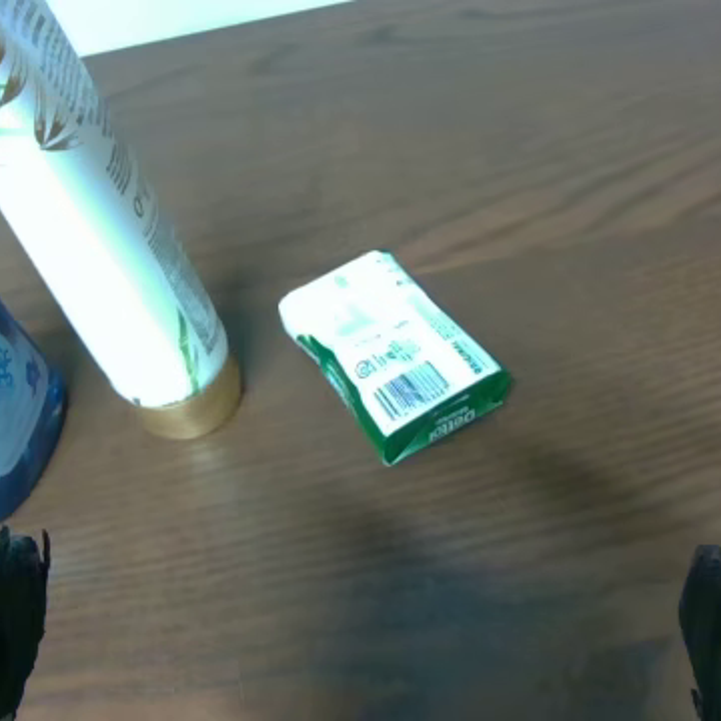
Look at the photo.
Query: Sideways adjustment for the white tube? Roughly is fine.
Result: 8 cm left.
Query: how much further does the gripper need to advance to be level with the white tube
Roughly is fine.
Result: Approximately 12 cm.
Query: How much reach is still needed along the approach axis to get level with the small green-and-white carton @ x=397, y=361? Roughly is fine.
Result: Approximately 15 cm.
Query: need to line the fingers up with the small green-and-white carton, which way, left or right?
Result: Right.
